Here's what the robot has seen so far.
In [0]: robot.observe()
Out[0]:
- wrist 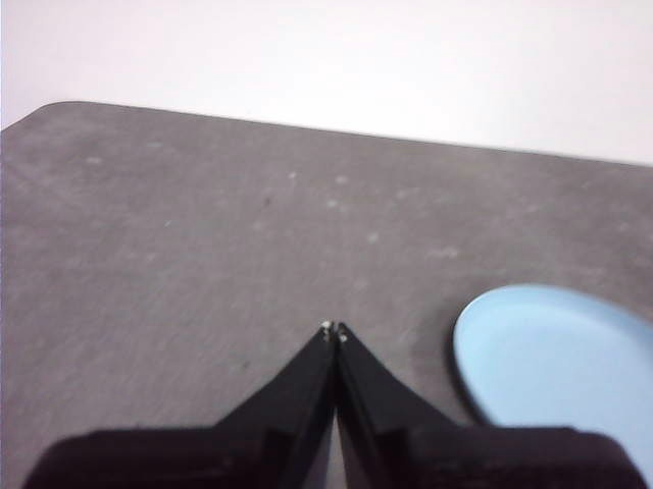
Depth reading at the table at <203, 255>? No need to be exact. 17 inches
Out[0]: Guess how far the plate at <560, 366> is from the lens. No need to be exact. 15 inches
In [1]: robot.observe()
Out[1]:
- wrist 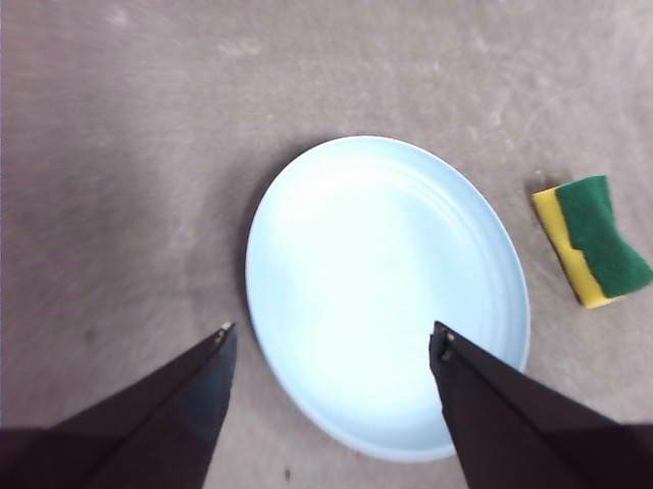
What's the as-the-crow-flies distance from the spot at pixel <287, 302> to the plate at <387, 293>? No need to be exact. 3 inches
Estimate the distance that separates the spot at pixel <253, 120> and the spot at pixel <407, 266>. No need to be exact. 6 inches
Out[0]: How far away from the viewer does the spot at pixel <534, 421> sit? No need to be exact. 13 inches
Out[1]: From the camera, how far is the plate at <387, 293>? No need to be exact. 12 inches
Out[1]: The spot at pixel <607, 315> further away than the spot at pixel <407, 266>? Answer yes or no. yes
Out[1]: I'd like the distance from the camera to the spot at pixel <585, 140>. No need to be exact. 19 inches
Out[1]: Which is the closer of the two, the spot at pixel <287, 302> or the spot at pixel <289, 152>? the spot at pixel <287, 302>
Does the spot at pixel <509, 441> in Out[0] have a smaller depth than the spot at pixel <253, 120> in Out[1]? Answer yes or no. yes
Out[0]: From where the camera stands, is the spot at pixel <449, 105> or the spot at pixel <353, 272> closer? the spot at pixel <353, 272>
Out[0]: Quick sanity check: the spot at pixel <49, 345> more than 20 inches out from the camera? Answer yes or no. no
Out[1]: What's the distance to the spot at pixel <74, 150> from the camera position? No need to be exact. 10 inches
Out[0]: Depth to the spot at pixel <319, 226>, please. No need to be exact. 20 inches
